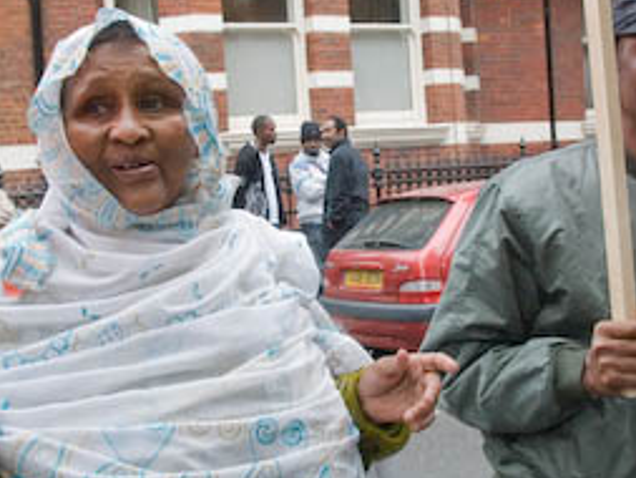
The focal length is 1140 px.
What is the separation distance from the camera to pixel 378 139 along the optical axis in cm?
1470

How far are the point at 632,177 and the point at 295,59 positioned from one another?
12.5 metres

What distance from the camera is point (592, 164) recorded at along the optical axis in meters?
2.20

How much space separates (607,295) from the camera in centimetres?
209

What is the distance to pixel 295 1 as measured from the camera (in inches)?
573

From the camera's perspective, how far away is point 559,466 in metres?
2.06

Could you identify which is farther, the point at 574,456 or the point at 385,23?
the point at 385,23

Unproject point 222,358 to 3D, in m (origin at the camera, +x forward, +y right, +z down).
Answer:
(1.81, -0.15, 0.19)

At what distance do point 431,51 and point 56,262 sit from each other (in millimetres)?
13855

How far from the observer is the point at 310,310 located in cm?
203

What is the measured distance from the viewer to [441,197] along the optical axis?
9.10 m

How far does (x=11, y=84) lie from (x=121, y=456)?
41.6ft

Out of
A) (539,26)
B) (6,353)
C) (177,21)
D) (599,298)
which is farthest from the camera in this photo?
(539,26)

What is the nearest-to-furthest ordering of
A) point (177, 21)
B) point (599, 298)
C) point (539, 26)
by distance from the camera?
1. point (599, 298)
2. point (177, 21)
3. point (539, 26)

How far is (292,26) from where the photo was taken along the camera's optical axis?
1448 cm

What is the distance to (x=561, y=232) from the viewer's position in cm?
212

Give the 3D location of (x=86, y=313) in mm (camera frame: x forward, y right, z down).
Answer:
(1794, -362, 116)

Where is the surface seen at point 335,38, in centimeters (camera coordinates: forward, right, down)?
(1455, 23, -255)

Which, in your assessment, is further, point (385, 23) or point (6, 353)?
point (385, 23)

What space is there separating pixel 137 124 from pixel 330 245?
31.7 ft

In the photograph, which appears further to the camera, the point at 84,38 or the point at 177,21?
the point at 177,21

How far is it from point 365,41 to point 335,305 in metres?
6.71

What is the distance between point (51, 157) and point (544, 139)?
16.0 m
